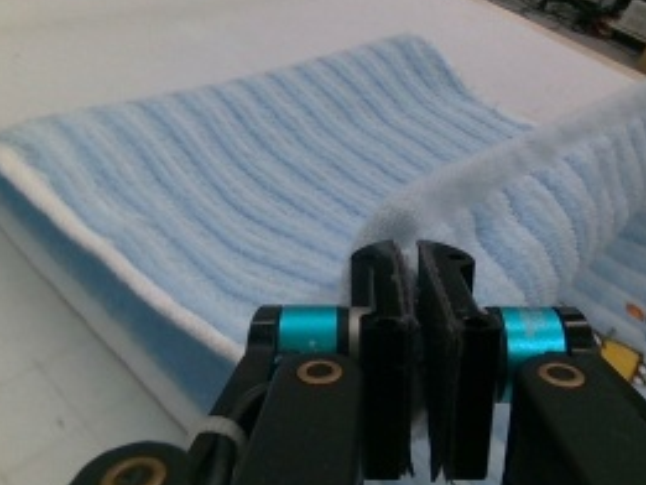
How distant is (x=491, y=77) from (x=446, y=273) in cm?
34.4

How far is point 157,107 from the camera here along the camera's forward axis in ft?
0.77

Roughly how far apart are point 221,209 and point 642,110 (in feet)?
0.58

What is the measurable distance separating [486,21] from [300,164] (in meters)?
0.35

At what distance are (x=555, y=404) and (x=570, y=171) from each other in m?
0.14

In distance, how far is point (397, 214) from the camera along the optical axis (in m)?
0.12

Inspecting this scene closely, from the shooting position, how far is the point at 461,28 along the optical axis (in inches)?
18.45

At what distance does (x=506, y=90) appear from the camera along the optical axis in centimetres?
38.1

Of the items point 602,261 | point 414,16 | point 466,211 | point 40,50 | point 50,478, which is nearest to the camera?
point 50,478

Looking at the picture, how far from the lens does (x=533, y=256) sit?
0.536 ft

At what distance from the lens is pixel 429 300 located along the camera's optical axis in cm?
8.9

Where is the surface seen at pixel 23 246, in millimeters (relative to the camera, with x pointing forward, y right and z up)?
(182, -98, -1)

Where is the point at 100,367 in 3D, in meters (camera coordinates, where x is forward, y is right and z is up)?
(0.153, -0.062, -0.035)

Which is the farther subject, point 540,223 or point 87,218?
point 87,218

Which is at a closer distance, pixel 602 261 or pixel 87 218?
pixel 87 218

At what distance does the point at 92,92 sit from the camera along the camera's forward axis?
0.26m

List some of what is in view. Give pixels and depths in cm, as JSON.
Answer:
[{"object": "towel", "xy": [238, 176], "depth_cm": 22.8}]

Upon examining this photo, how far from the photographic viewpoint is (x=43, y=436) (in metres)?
0.14
